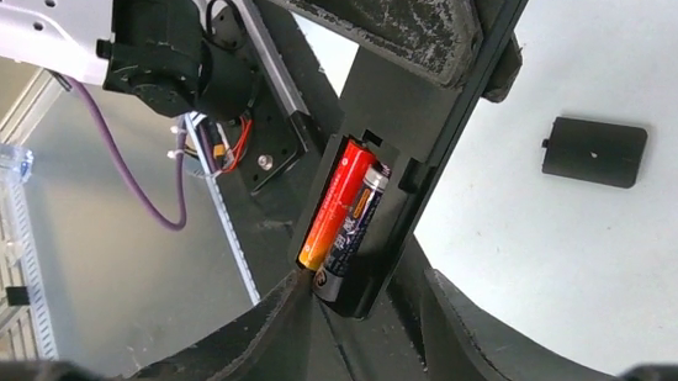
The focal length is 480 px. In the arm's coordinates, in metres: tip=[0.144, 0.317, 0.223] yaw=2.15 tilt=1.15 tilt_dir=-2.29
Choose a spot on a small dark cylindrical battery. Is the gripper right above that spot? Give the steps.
Small dark cylindrical battery: pixel (328, 282)
Spot straight below the gripper: (366, 276)
Offset right in the picture ≈ -0.009 m
Offset up in the picture ≈ -0.003 m
Picture right, in the arm's axes = (cos(yaw), sin(yaw)) = (cos(2.15), sin(2.15)) = (-0.547, 0.837)
Picture up, in the arm's axes = (-sin(yaw), cos(yaw)) = (-0.837, -0.547)
Move = offset right * picture right + offset up * picture up = -0.009 * (-0.547, 0.837) + (-0.003) * (-0.837, -0.547) = (0.007, -0.006) m
Goal = tip + move = (0.144, 0.317) + (0.007, -0.006) = (0.151, 0.311) m
Length of the move = sqrt(0.007^2 + (-0.006)^2) = 0.009 m
Lined up (within 0.02 m)? 0.009 < 0.02, so yes
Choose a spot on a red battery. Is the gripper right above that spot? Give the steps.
Red battery: pixel (358, 159)
Spot straight below the gripper: (366, 276)
Offset right in the picture ≈ 0.008 m
Offset up in the picture ≈ 0.032 m
Picture right, in the arm's axes = (cos(yaw), sin(yaw)) = (cos(2.15), sin(2.15)) = (-0.547, 0.837)
Picture up, in the arm's axes = (-sin(yaw), cos(yaw)) = (-0.837, -0.547)
Move = offset right * picture right + offset up * picture up = 0.008 * (-0.547, 0.837) + 0.032 * (-0.837, -0.547) = (-0.031, -0.011) m
Goal = tip + move = (0.144, 0.317) + (-0.031, -0.011) = (0.113, 0.306) m
Length of the move = sqrt((-0.031)^2 + (-0.011)^2) = 0.033 m
Lined up (within 0.02 m)? 0.033 >= 0.02, so no
